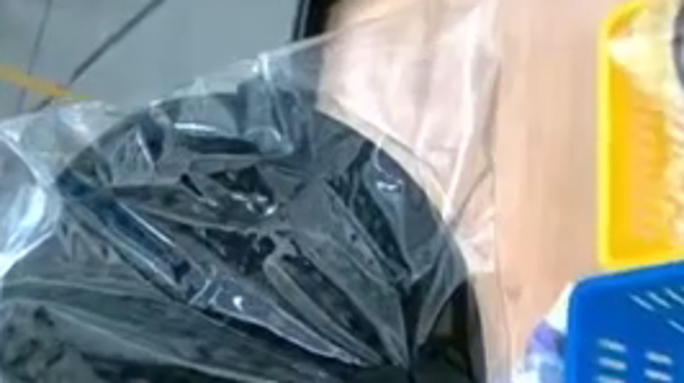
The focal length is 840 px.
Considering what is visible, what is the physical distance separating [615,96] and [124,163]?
0.845ft

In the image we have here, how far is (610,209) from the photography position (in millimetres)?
316

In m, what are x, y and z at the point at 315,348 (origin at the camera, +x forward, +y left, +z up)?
(0.111, 0.004, -0.021)

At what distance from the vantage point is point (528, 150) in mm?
442

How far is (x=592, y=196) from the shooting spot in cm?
39.7

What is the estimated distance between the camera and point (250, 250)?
0.386 feet

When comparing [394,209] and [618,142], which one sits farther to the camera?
[618,142]

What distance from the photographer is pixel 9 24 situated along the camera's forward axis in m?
6.27

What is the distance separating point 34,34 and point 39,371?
6.01m

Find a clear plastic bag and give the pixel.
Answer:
(191, 325)

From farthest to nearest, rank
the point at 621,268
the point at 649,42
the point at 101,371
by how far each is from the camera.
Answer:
the point at 649,42
the point at 621,268
the point at 101,371

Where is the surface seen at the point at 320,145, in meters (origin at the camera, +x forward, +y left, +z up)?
(0.123, 0.003, 0.007)

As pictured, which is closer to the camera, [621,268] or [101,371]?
[101,371]

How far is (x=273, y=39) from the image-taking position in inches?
110.42

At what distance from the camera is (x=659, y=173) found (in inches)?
13.14

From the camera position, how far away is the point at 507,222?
436 millimetres

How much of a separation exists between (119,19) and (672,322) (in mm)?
4324

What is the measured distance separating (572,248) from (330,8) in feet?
1.09
